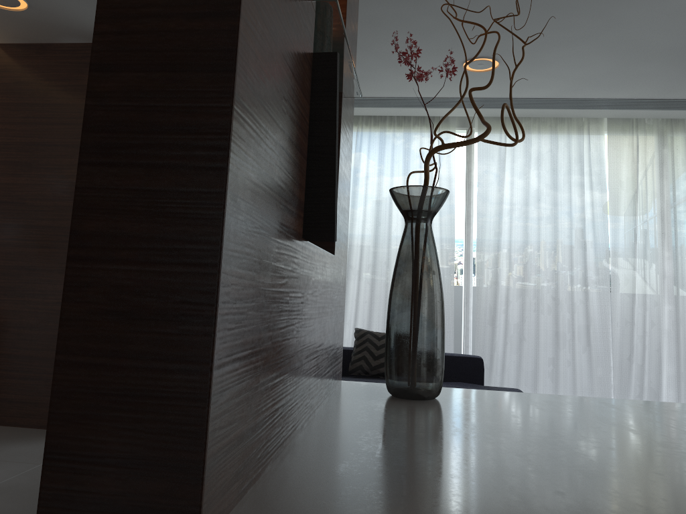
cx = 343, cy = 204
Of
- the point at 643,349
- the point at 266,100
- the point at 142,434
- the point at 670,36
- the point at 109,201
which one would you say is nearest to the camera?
the point at 142,434

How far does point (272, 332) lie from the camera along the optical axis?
1.75ft

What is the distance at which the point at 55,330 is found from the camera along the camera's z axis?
3.78 m

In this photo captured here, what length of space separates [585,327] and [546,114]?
1841mm

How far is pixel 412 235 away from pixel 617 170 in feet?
6.16

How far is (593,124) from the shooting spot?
522 centimetres

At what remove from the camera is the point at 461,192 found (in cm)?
542

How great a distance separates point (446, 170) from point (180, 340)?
5111 mm

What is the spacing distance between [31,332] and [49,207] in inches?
32.2

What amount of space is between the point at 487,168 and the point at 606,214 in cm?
108

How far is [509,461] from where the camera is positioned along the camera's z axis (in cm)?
60

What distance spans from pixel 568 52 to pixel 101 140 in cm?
394

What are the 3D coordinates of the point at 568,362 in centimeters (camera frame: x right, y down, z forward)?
(189, 132, 495)

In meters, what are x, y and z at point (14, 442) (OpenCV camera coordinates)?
(-1.87, 1.36, 3.37)

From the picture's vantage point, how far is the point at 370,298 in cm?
523

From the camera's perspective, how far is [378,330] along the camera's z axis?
5.23 metres

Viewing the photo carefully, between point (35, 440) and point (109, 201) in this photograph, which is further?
point (35, 440)

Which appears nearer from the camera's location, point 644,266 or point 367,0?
point 367,0

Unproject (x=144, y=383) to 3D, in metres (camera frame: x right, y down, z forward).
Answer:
(-0.13, 0.12, 0.38)

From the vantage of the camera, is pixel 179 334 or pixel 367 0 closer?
pixel 179 334

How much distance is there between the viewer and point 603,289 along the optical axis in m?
5.00

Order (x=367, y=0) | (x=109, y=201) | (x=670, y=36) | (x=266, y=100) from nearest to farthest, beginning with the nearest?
(x=109, y=201)
(x=266, y=100)
(x=367, y=0)
(x=670, y=36)

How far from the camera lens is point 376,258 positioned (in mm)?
5278
